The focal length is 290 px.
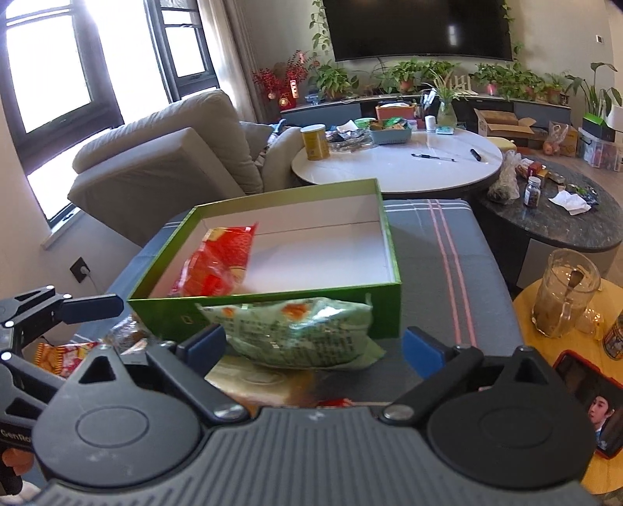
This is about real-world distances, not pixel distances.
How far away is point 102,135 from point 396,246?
2.768 feet

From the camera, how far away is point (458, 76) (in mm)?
1825

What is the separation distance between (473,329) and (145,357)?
0.26 m

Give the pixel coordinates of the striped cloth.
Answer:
[448,273]

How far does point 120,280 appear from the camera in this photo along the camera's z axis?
16.56 inches

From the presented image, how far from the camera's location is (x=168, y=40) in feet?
4.53

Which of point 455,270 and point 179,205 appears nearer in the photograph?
point 455,270

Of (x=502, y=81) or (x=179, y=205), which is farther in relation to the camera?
(x=502, y=81)

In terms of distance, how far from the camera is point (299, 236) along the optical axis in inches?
16.07

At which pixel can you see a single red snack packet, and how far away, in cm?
[217, 261], 27.0 cm

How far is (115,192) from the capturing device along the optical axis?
24.68 inches

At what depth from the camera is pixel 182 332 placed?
0.28 m

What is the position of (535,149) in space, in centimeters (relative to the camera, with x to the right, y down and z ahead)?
(176.7, -87.4, 168.0)

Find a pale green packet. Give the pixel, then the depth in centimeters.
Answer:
[299, 335], 18.0 centimeters

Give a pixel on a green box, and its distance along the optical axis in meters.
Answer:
[388, 310], 0.225 meters

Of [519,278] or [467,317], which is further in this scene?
[519,278]

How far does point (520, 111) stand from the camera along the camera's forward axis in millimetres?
1694

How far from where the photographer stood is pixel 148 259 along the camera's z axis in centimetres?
45.1

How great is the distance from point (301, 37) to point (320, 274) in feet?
8.10

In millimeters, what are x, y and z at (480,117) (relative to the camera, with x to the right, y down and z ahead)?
(1234, -1051, 1703)

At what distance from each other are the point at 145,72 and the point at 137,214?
1.34 meters
